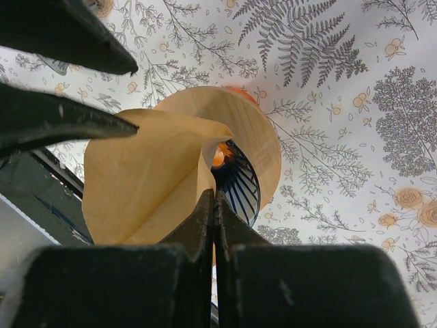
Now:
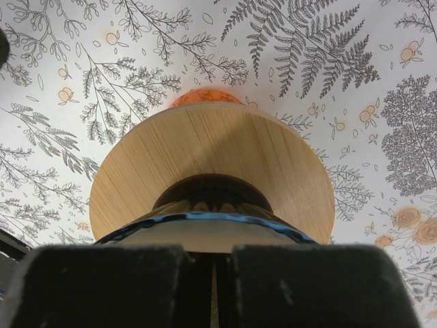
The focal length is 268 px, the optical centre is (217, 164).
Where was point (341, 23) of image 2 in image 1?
[331, 27]
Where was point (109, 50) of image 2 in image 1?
[161, 55]
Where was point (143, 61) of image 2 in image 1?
[183, 62]
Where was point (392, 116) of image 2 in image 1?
[383, 102]
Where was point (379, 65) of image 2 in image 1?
[367, 59]
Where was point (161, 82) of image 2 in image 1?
[195, 76]
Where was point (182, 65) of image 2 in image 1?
[210, 64]
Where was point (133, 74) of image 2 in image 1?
[176, 71]
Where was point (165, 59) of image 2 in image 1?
[198, 60]
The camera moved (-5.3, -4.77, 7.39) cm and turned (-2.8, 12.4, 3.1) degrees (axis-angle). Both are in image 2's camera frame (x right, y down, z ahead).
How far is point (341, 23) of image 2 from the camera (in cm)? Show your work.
In image 1: (331, 27)
Lens distortion: small
Corrected for the turn = (331, 27) rotated by (2.8, -12.4, -3.1) degrees = (262, 15)
Disparity in x = 262 - 341 = -79 px
Pixels from centre = 262 - 217 = 45 px
Depth = (focal length * move right - pixels from centre * move ahead) / disparity = (268 * (-5.3) - 45 * 7.39) / (-79) = (-1420.4 - 332.55) / (-79) = -1752.95 / (-79) = 22.2 cm
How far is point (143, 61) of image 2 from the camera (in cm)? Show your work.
In image 1: (183, 62)
Lens distortion: small
Corrected for the turn = (183, 62) rotated by (2.8, -12.4, -3.1) degrees = (114, 44)
Disparity in x = 114 - 143 = -29 px
Pixels from centre = 114 - 217 = -103 px
Depth = (focal length * move right - pixels from centre * move ahead) / disparity = (268 * (-5.3) - (-103) * 7.39) / (-29) = (-1420.4 - (-761.17)) / (-29) = -659.23 / (-29) = 22.7 cm
